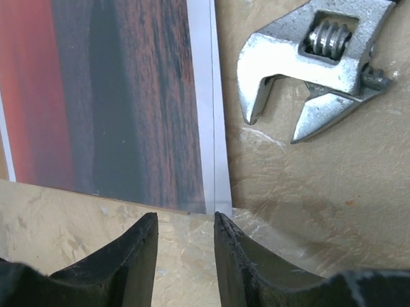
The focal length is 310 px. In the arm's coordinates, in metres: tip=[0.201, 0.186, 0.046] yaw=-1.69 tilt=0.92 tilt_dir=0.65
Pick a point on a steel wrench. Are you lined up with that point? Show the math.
Steel wrench: pixel (308, 63)
Going straight down, the gripper lands at: (217, 207)
Gap right in the image ≈ 0.048 m
Gap up in the image ≈ 0.070 m
Image right, in the arm's axes = (cos(yaw), sin(yaw)) = (cos(-1.69), sin(-1.69)) = (-0.119, -0.993)
Image up, in the arm's axes = (-sin(yaw), cos(yaw)) = (0.993, -0.119)
Move = gap right × image right + gap up × image up = 0.048 × (-0.119, -0.993) + 0.070 × (0.993, -0.119) = (0.064, -0.056) m
New position = tip + move = (0.201, 0.186) + (0.064, -0.056) = (0.265, 0.130) m
Distance to move = √(0.064² + (-0.056)²) = 0.085 m
Lined up (within 0.02 m)? 0.085 ≥ 0.02, so no
